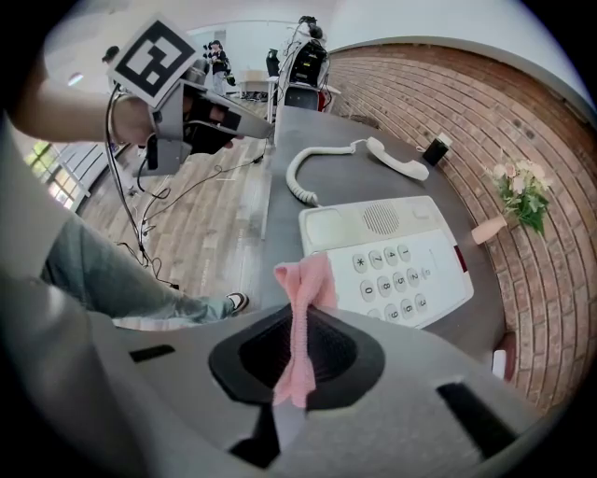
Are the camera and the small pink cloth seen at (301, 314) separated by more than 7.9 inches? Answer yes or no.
no

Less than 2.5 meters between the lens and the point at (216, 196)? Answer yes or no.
yes

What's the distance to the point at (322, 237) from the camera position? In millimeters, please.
roughly 154 millimeters

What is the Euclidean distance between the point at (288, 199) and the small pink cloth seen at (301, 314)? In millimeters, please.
roughly 156 millimeters

